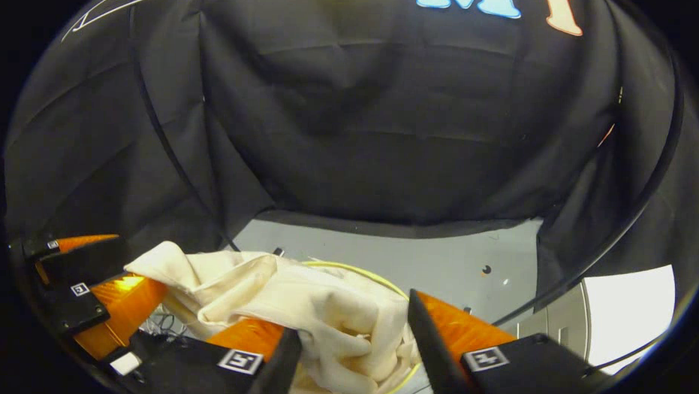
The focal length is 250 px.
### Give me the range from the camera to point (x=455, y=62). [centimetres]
It's roughly 62 cm from the lens.

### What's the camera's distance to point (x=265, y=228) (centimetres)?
Approximately 121 cm.

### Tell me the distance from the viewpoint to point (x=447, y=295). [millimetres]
Around 915 mm.

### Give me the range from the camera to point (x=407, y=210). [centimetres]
Approximately 110 cm.

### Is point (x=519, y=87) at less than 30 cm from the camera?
no

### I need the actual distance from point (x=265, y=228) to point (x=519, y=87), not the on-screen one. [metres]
1.35 m or so.

